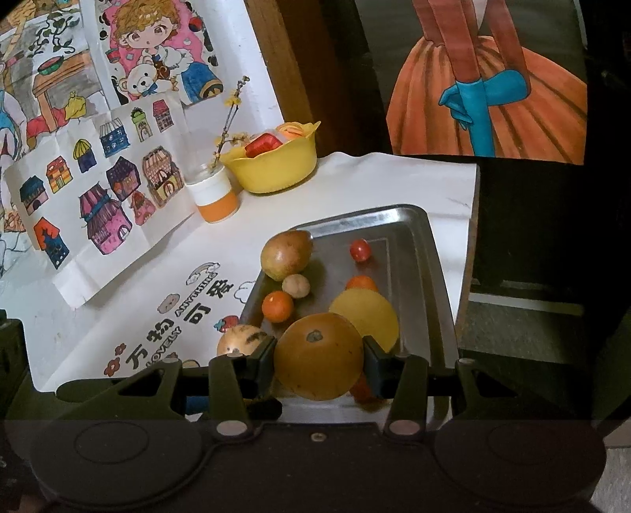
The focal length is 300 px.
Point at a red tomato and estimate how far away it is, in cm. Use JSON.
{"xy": [360, 248], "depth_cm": 32.0}
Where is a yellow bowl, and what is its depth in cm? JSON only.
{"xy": [277, 170], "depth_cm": 51.7}
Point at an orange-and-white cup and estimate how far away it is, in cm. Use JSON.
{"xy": [211, 191], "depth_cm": 50.3}
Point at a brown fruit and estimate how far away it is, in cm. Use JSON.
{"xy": [318, 353], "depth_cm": 12.1}
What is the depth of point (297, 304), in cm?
31.0
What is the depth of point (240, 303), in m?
0.34
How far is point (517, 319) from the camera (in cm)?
87.8
